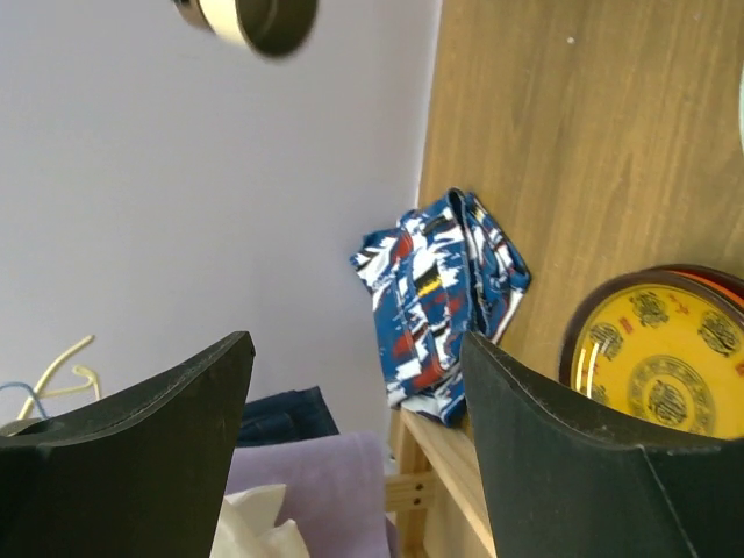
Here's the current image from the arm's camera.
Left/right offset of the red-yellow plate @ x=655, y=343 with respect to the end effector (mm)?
right by 170

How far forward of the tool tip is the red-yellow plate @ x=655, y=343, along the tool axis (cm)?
6.1

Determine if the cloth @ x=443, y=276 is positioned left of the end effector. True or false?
false

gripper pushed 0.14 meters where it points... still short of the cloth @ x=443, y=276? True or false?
true

